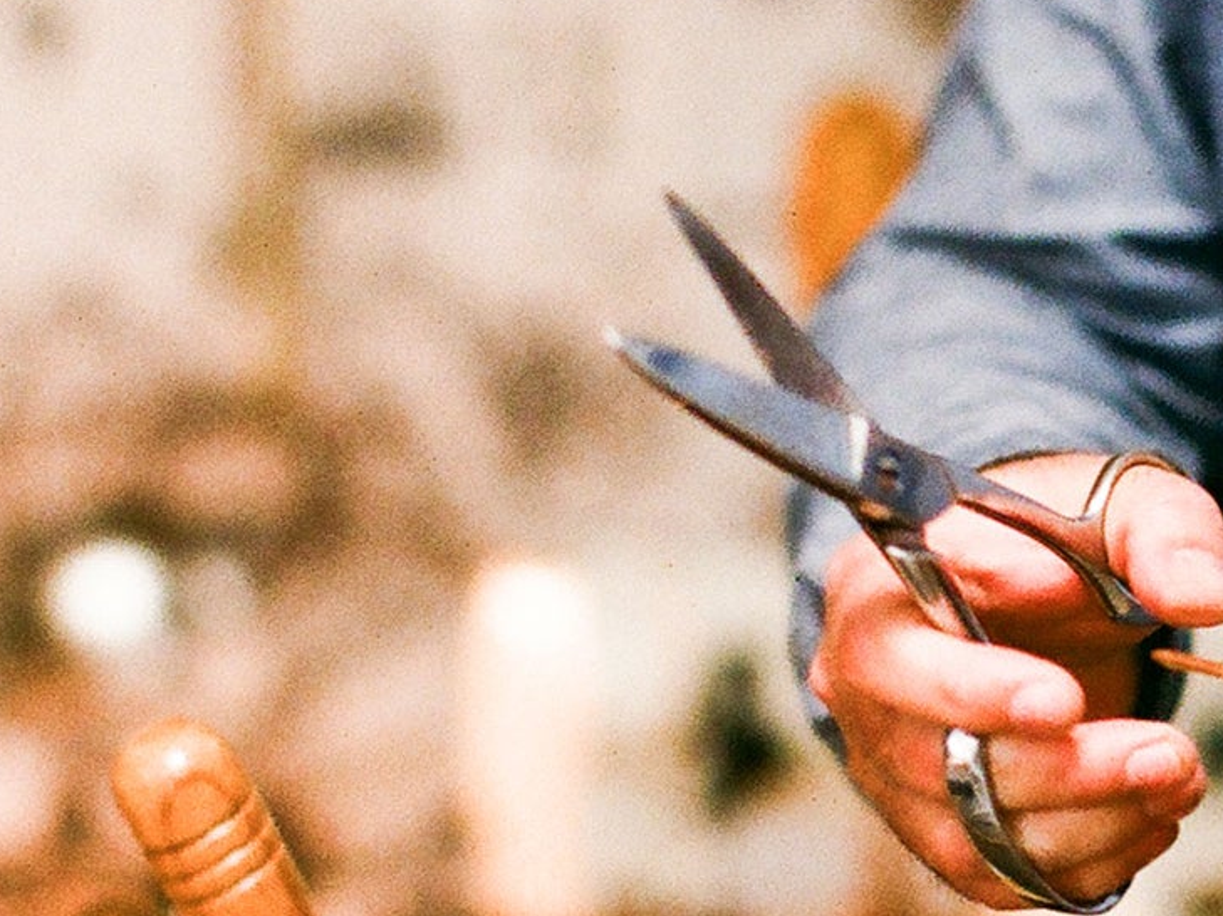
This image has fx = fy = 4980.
<question>What's the z-distance of the spot at (x=1024, y=234) from the camera?</question>
<answer>About 1.40 metres.</answer>
<question>How far is the scissors from me, looking through this camera?</question>
<answer>Depth: 1.13 metres.</answer>
<question>How far is the spot at (x=1158, y=359) from where the picture was taken?</question>
<answer>1.43 metres from the camera.</answer>
<question>What's the depth to the spot at (x=1066, y=121)?</question>
<answer>1.42 metres.</answer>
<question>I'd like the distance from the camera to the spot at (x=1039, y=71).</question>
<answer>Its depth is about 1.43 metres.</answer>
<question>In three-dimensional space, how far apart are the scissors @ (x=888, y=504) and the spot at (x=1039, y=71)?</question>
<answer>Roughly 0.32 metres in a straight line.</answer>
